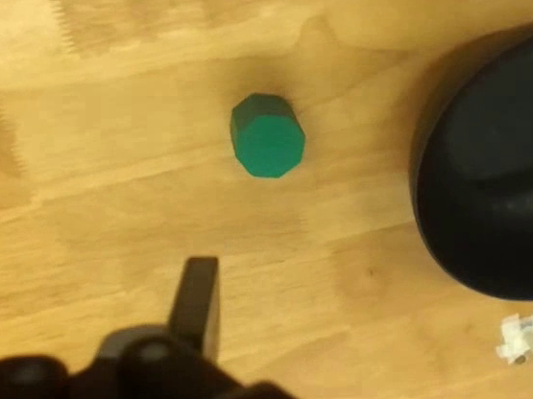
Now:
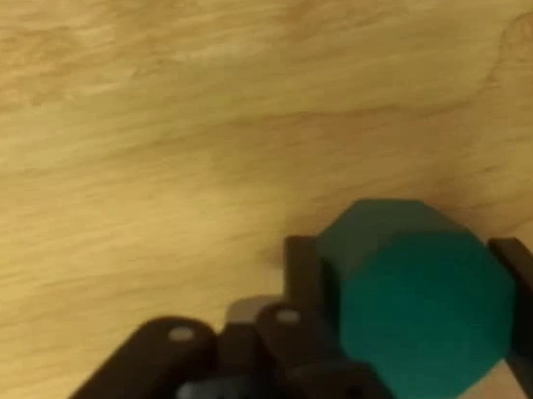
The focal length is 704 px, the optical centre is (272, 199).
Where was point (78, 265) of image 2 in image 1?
[117, 123]
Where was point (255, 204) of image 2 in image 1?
[194, 98]
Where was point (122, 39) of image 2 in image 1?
[135, 28]
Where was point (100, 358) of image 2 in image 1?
[127, 162]
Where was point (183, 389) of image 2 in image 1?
on the gripper
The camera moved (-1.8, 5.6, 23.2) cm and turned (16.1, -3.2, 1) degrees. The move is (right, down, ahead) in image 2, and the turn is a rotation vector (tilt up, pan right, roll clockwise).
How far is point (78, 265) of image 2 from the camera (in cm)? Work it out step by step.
Match in image 1: (117, 123)
Lens distortion: small
Without the rotation = (117, 123) rotated by (-16.1, 3.2, -1) degrees = (157, 325)
Parallax in x = 157 − 78 = 79 px
Pixels from centre = 157 − 272 = -115 px
Depth = (focal length × move right − pixels from centre × move ahead) / parallax = (704 × (-1.8) − (-115) × 23.2) / 79 = (-1267.2 − (-2668)) / 79 = 1400.8 / 79 = 17.7 cm
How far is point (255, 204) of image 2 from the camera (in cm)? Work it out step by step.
Match in image 1: (194, 98)
Lens distortion: small
Without the rotation = (194, 98) rotated by (-16.1, 3.2, -1) degrees = (234, 298)
Parallax in y = 298 − 204 = 94 px
Pixels from centre = 298 − 199 = 99 px
Depth = (focal length × move down − pixels from centre × move ahead) / parallax = (704 × 5.6 − 99 × 23.2) / 94 = (3942.4 − 2296.8) / 94 = 1645.6 / 94 = 17.5 cm
